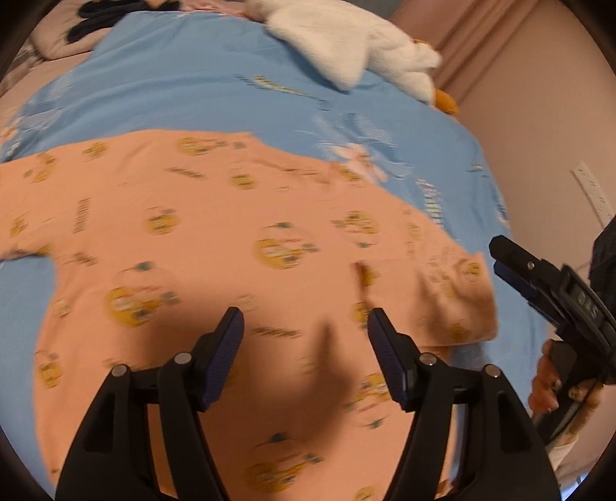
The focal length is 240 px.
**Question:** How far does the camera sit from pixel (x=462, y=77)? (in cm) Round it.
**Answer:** 92 cm, roughly.

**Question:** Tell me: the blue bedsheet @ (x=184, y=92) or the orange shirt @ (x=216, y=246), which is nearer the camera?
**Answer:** The orange shirt is closest.

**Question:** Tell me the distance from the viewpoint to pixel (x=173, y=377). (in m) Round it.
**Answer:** Maybe 0.06 m.

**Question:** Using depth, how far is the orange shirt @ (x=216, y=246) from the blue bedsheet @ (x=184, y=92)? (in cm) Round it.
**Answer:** Around 24 cm.

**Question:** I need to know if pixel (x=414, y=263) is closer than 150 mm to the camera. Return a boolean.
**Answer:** false

